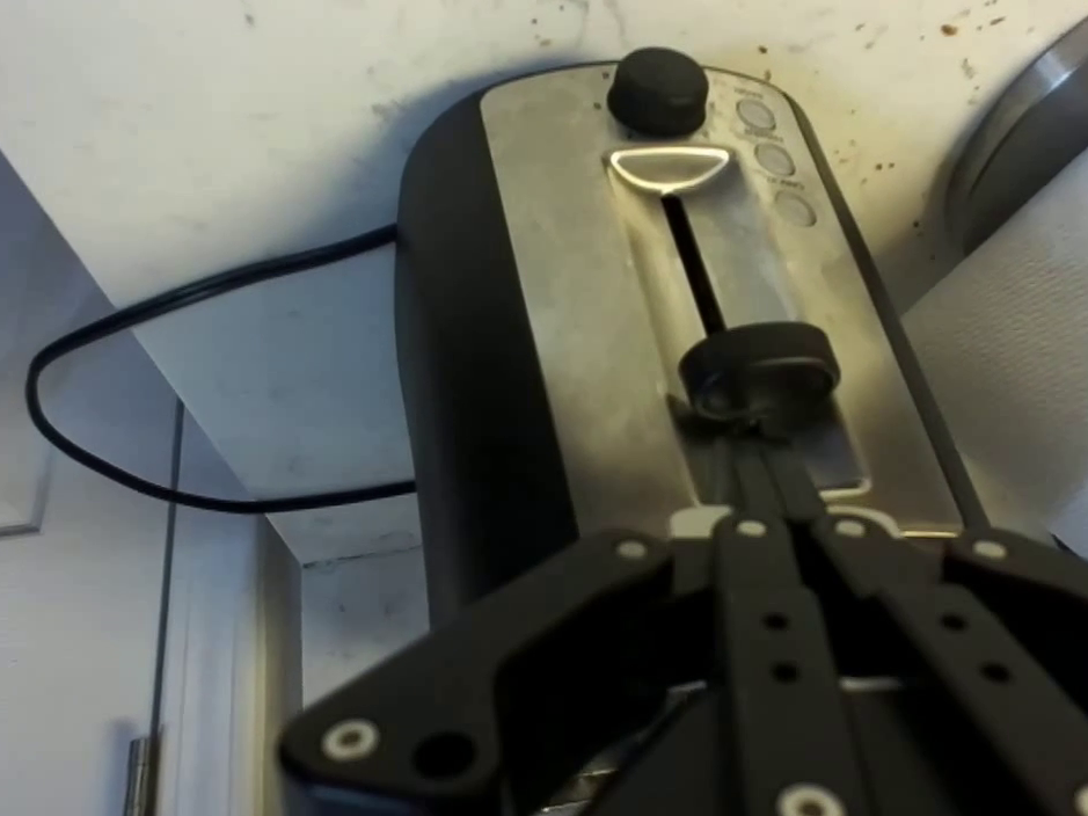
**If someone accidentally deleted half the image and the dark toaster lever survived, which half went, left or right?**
left

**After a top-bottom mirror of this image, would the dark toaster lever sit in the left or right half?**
right

